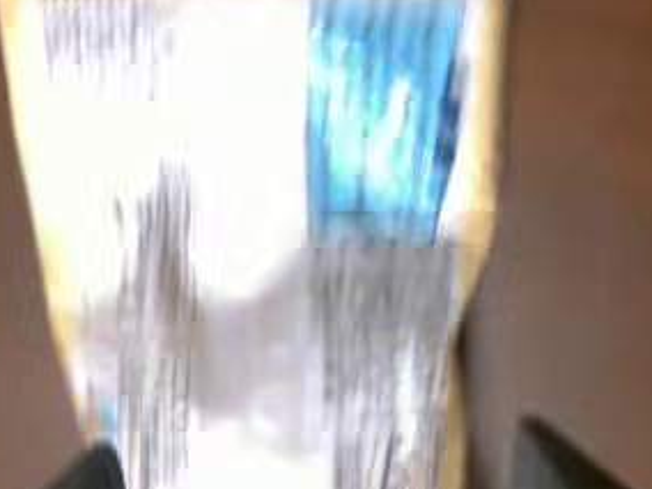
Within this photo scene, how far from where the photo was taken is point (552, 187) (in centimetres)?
20.4

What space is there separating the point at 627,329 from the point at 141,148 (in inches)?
5.75

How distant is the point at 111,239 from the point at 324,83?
71mm

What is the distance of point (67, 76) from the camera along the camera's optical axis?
0.181 m

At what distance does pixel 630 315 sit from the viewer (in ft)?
0.712

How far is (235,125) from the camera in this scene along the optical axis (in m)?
0.180

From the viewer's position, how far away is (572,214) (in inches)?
8.13

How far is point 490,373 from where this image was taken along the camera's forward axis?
23.1 cm

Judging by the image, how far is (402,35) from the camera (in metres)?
0.172

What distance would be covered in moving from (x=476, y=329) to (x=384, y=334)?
37 millimetres

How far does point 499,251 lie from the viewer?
213mm

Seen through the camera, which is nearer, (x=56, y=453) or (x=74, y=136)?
(x=74, y=136)

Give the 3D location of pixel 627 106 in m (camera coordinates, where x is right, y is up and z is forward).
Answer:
(0.077, 0.035, 0.192)

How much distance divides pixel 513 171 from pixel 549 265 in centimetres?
3.0

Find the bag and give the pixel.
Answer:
(253, 244)

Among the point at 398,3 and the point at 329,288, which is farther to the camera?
the point at 329,288

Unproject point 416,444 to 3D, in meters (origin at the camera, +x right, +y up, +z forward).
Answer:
(0.025, -0.055, 0.210)
